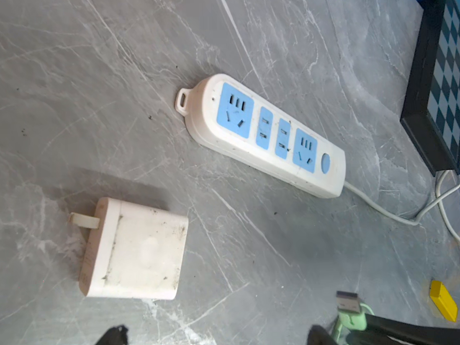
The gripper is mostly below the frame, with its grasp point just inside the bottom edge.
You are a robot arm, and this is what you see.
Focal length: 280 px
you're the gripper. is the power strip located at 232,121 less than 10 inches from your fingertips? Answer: yep
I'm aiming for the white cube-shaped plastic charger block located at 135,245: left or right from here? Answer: left
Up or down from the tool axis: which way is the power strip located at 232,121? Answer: up
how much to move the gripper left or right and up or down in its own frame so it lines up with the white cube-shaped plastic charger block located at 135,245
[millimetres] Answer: left: 50, then down: 21
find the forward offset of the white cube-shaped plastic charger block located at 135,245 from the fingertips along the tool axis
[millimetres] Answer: 74
